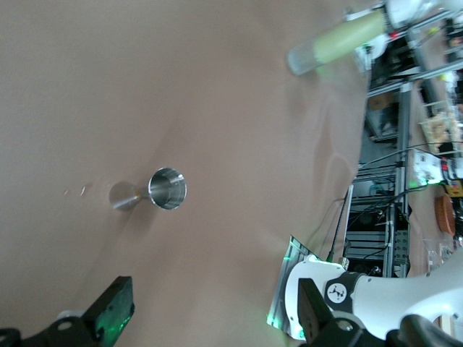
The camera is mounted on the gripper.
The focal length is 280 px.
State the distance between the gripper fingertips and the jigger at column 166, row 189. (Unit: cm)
approximately 18.1 cm
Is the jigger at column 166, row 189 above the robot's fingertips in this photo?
yes
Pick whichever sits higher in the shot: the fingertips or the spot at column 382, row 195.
the spot at column 382, row 195
